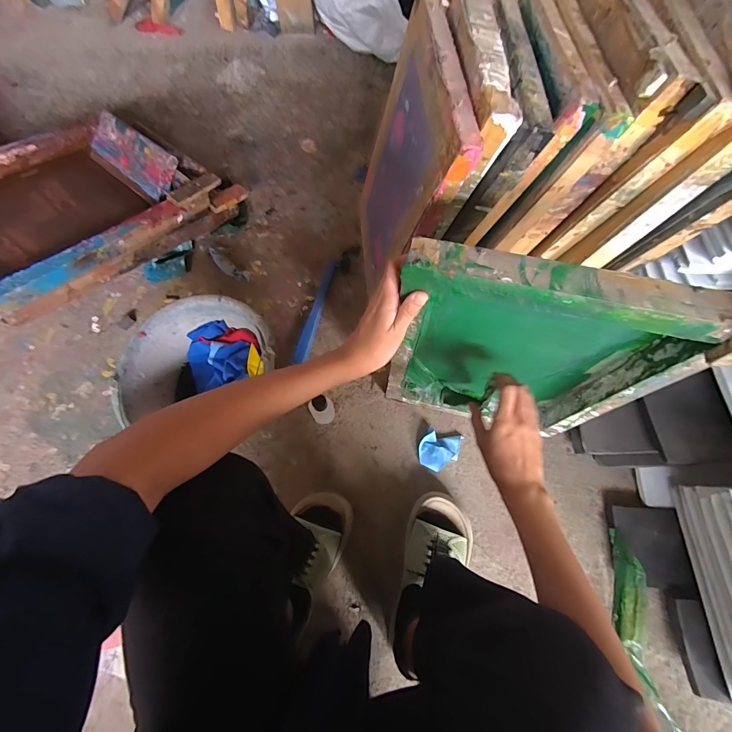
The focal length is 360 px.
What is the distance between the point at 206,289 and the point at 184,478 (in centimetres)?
60.5

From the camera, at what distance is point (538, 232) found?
0.580 meters

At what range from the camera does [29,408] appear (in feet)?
2.336

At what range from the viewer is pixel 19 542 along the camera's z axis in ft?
0.593

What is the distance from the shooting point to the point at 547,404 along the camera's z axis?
1.993 ft

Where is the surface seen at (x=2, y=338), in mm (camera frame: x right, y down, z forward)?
(-753, -57, 751)

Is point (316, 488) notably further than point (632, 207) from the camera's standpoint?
Yes

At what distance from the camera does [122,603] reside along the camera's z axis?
0.218 metres

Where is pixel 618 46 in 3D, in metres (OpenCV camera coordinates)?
(0.308, -0.389, 0.430)

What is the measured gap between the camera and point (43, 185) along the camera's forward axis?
0.726 m

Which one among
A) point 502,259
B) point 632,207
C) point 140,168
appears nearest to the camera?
point 502,259

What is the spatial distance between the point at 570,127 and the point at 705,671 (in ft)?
2.601

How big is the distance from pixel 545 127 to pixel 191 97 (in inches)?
39.54

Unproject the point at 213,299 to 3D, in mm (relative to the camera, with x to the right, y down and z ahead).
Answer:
(-252, -109, 597)

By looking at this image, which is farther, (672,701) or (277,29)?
(277,29)

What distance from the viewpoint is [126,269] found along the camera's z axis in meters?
0.682

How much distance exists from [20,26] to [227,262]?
1.212m

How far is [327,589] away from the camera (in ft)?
1.954

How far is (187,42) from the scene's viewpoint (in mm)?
1038

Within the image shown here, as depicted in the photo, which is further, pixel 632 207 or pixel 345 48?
pixel 345 48

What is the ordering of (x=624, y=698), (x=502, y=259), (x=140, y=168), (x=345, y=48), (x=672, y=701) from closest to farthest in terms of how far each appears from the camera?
(x=624, y=698), (x=502, y=259), (x=672, y=701), (x=140, y=168), (x=345, y=48)

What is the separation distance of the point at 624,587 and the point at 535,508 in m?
0.350

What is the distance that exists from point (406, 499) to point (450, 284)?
441 mm
